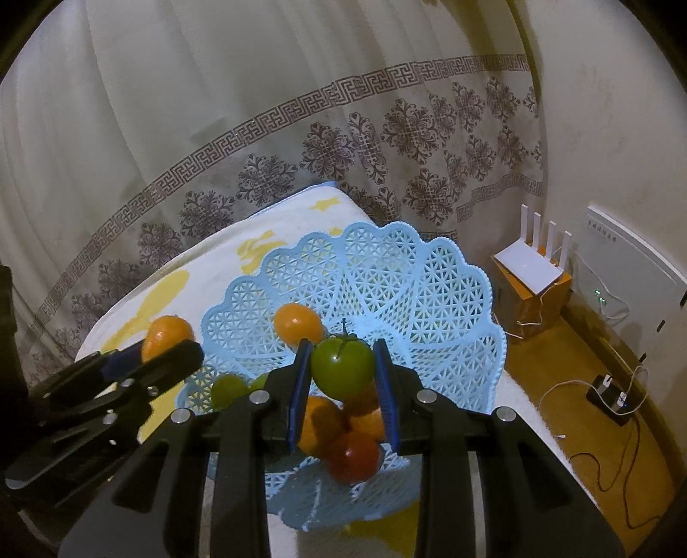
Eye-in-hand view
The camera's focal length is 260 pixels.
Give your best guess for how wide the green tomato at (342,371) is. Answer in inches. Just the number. 1
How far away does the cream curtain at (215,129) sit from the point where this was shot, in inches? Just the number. 17
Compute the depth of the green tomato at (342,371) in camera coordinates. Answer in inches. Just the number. 4
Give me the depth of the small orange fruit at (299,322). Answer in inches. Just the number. 8
